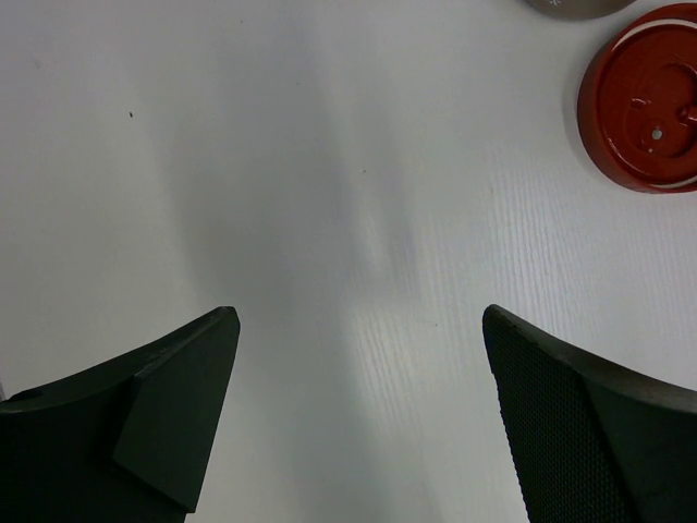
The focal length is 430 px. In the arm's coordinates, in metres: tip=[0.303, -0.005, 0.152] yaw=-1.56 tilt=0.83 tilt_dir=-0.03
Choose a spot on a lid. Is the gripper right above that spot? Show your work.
Lid: at (637, 97)
Where the gripper would land: (350, 282)
Gap right in the image ≈ 0.187 m
Gap up in the image ≈ 0.119 m
Image right, in the arm's axes = (cos(yaw), sin(yaw)) = (cos(-1.56), sin(-1.56)) = (0.011, -1.000)
Image up, in the arm's axes = (-sin(yaw), cos(yaw)) = (1.000, 0.011)
Move = gap right × image right + gap up × image up = 0.187 × (0.011, -1.000) + 0.119 × (1.000, 0.011) = (0.121, -0.186) m
Goal = tip + move = (0.303, -0.005) + (0.121, -0.186) = (0.424, -0.191) m
Length of the move = √(0.121² + (-0.186)²) = 0.222 m
Lined up (within 0.02 m)? 0.222 ≥ 0.02, so no
